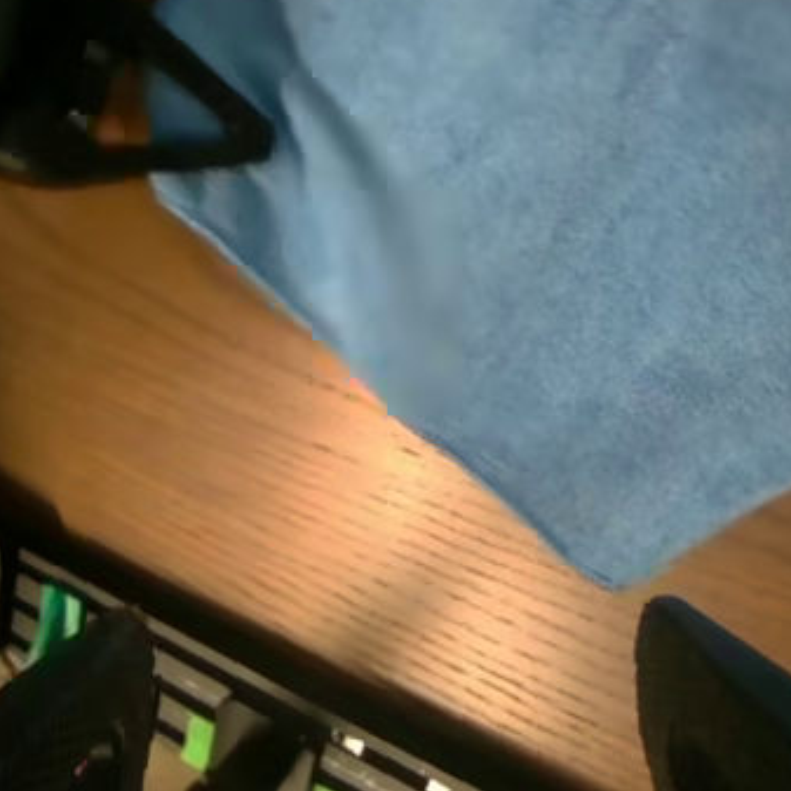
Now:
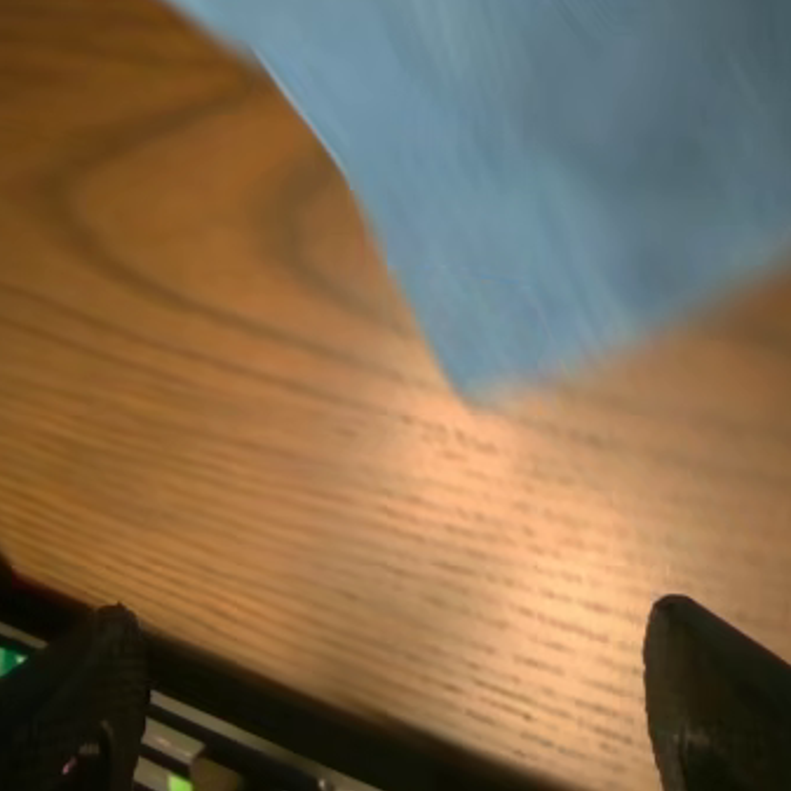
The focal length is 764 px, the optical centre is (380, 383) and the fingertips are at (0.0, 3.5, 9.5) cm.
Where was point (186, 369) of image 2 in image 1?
[275, 377]
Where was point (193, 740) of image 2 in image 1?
[221, 686]
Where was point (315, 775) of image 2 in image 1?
[330, 724]
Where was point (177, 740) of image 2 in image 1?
[206, 684]
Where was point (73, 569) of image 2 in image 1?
[123, 528]
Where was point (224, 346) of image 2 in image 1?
[314, 364]
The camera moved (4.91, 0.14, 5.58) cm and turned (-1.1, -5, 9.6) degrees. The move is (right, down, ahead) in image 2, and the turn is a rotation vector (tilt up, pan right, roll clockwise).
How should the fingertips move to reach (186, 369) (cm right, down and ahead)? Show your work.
Match in image 1: (275, 377)
Lens distortion: small
Corrected for the turn = (275, 377) rotated by (1.1, 5, -9.6) degrees = (341, 374)
Parallax in x = 341 - 186 = 155 px
Pixels from centre = 341 - 380 = -39 px
Depth = (focal length · move right - pixels from centre · move ahead) / parallax = (764 · 4.91 - (-39) · 5.58) / 155 = (3751.24 - (-217.62)) / 155 = 3968.86 / 155 = 25.6 cm
Right of the camera = (x - centre x) · depth / focal length = (186 - 380) · 25.6 / 764 = -6.5 cm
Down from the camera = (y - centre y) · depth / focal length = (369 - 383) · 25.6 / 764 = -0.5 cm
Offset = (right, down, depth) - fingertips = (-6.5, -0.5, 25.6) - (0.0, 3.5, 9.5) = (-6.5, -4.0, 16.1) cm
Between the fingers? no
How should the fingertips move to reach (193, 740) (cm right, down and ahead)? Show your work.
Match in image 1: (221, 686)
Lens distortion: small
Corrected for the turn = (221, 686) rotated by (1.1, 5, -9.6) degrees = (340, 682)
Parallax in x = 340 - 193 = 147 px
Pixels from centre = 340 - 380 = -40 px
Depth = (focal length · move right - pixels from centre · move ahead) / parallax = (764 · 4.91 - (-40) · 5.58) / 147 = (3751.24 - (-223.2)) / 147 = 3974.44 / 147 = 27.0 cm
Right of the camera = (x - centre x) · depth / focal length = (193 - 380) · 27.0 / 764 = -6.6 cm
Down from the camera = (y - centre y) · depth / focal length = (740 - 383) · 27.0 / 764 = 12.6 cm
Offset = (right, down, depth) - fingertips = (-6.6, 12.6, 27.0) - (0.0, 3.5, 9.5) = (-6.6, 9.1, 17.5) cm
Between the fingers? no
